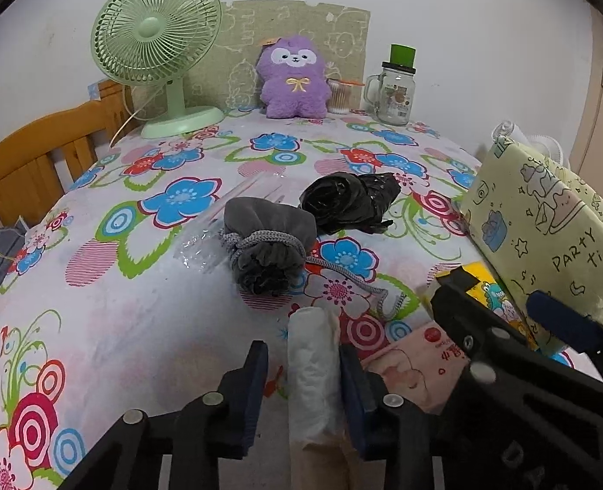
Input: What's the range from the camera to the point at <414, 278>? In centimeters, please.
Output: ~17.4 centimeters
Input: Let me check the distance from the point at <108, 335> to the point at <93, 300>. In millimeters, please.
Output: ~38 millimeters
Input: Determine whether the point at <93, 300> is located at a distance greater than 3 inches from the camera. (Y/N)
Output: Y
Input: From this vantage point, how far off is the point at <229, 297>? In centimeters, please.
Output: ~15.5 centimeters
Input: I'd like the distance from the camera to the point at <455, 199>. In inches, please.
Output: ~10.8 inches
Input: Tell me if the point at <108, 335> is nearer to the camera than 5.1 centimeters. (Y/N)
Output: N
